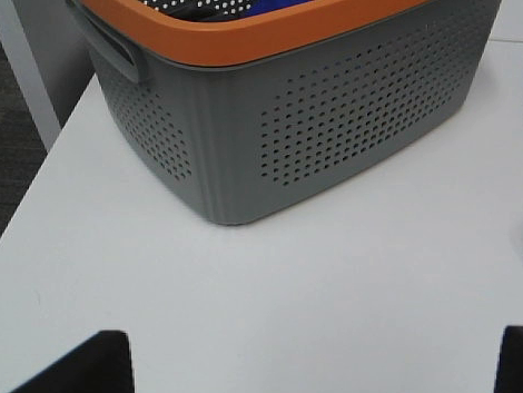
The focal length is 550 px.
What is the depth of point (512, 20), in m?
0.739
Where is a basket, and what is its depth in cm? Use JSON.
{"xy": [255, 113], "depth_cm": 37.9}
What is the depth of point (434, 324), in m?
0.417
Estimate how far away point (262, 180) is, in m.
0.436
